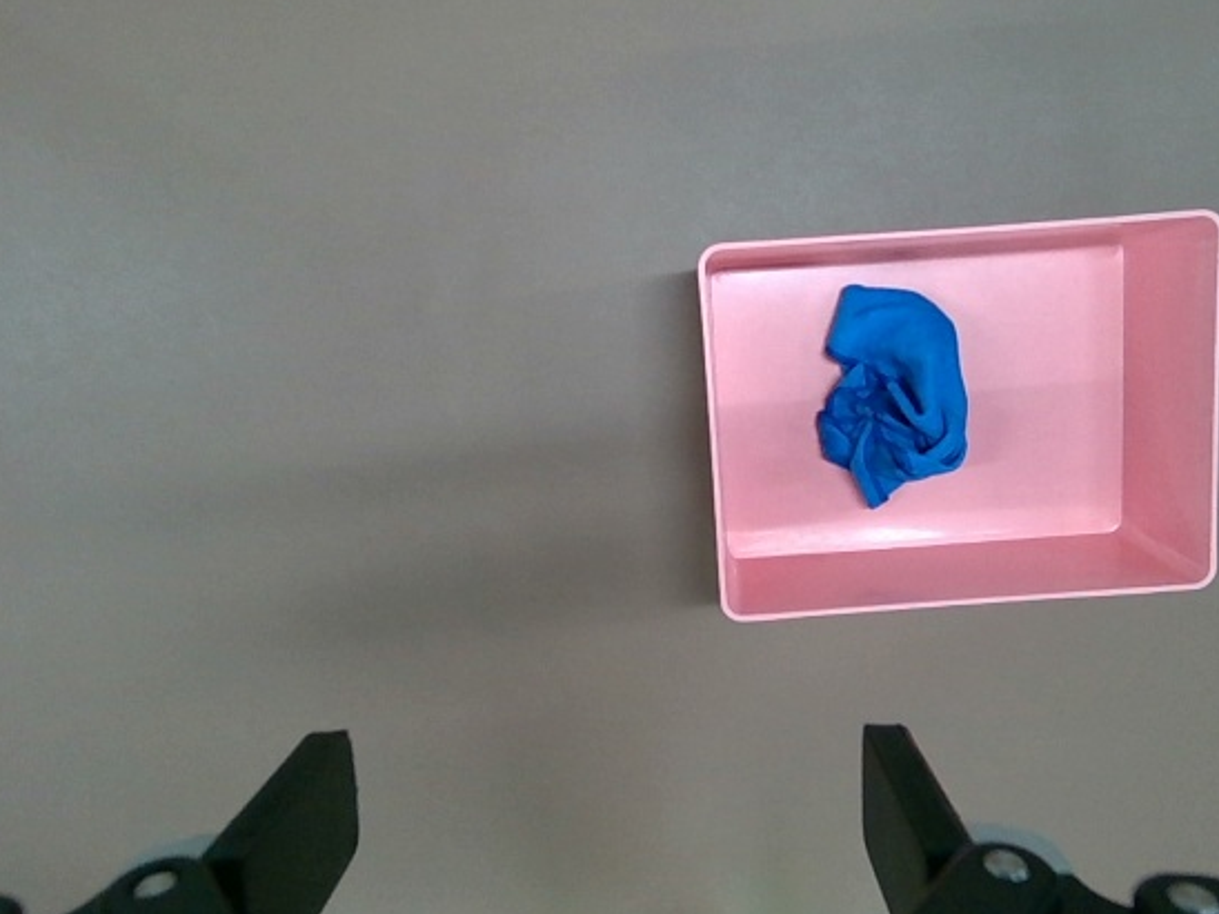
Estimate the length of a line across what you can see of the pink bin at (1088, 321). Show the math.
Real size ≈ 32.9 cm
Edges: (709, 434), (1218, 399)
Size in pixels = √((1218 - 709)² + (434 - 399)²) = 510 px
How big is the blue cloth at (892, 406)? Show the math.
Real size ≈ 14.3 cm
Edges: (892, 290), (892, 492)
Size in pixels = 492 - 290 = 202 px
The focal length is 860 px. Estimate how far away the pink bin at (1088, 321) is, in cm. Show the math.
Depth = focal length · real size / size in pixels = 860 · 32.9 / 510 = 55.5 cm
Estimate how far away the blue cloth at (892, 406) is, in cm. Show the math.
Depth = focal length · real size / size in pixels = 860 · 14.3 / 202 = 60.9 cm
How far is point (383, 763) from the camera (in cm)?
68.2
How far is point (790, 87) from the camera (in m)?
0.592
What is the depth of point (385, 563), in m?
0.654
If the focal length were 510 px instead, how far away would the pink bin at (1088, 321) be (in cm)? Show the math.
Depth = focal length · real size / size in pixels = 510 · 32.9 / 510 = 32.9 cm
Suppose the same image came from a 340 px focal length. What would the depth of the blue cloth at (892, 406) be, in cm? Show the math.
Depth = focal length · real size / size in pixels = 340 · 14.3 / 202 = 24.1 cm
